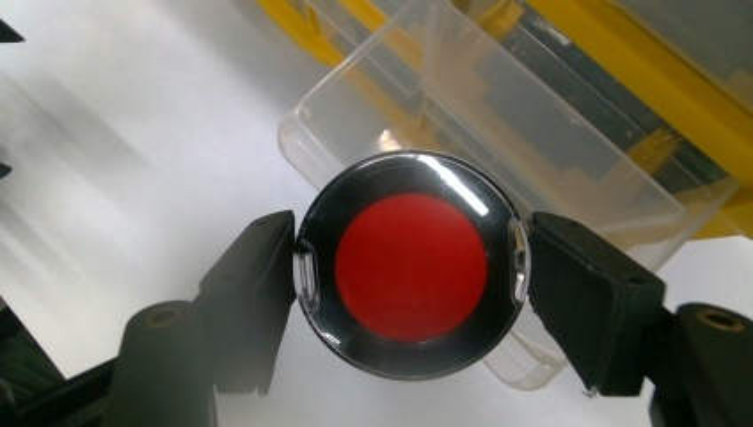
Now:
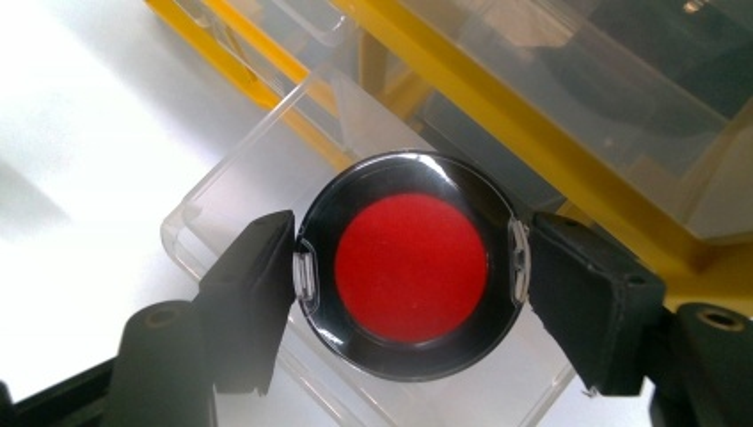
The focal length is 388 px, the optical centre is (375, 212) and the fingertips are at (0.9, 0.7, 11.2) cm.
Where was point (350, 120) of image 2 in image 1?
[430, 61]
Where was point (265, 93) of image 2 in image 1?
[327, 47]
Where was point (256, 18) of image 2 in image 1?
out of view
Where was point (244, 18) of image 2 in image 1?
out of view
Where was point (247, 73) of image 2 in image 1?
[311, 26]
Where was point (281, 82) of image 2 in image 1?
[354, 30]
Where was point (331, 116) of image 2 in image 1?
[404, 64]
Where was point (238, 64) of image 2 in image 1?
[303, 17]
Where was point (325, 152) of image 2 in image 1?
[383, 108]
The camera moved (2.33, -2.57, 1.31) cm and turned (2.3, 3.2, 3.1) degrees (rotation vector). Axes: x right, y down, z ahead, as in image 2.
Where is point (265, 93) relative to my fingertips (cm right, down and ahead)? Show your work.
Match in image 1: (327, 47)
Lens distortion: small
Without the rotation = (327, 47) rotated by (-2.3, -3.2, -3.1) degrees = (297, 67)
Disparity in x = 297 − 265 = 32 px
Pixels from centre = 297 − 375 = -78 px
Depth = (focal length × move right − pixels from centre × move ahead) / disparity = (388 × 2.33 − (-78) × 1.31) / 32 = (904.04 − (-102.18)) / 32 = 1006.22 / 32 = 31.4 cm
Right of the camera = (x − centre x) × depth / focal length = (265 − 375) × 31.4 / 388 = -8.9 cm
Down from the camera = (y − centre y) × depth / focal length = (93 − 212) × 31.4 / 388 = -9.6 cm
Offset = (right, down, depth) − fingertips = (-8.9, -9.6, 31.4) − (0.9, 0.7, 11.2) = (-9.8, -10.3, 20.2) cm
Between the fingers? no
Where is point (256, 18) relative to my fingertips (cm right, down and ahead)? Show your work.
Match in image 1: out of view, so can't triangulate
Depth ≈ 21.0 cm
Right of the camera = (x − centre x) × depth / focal length = (256 − 375) × 21.0 / 388 = -6.4 cm
Down from the camera = (y − centre y) × depth / focal length = (18 − 212) × 21.0 / 388 = -10.5 cm
Offset = (right, down, depth) − fingertips = (-6.4, -10.5, 21.0) − (0.9, 0.7, 11.2) = (-7.3, -11.2, 9.8) cm
Between the fingers? no
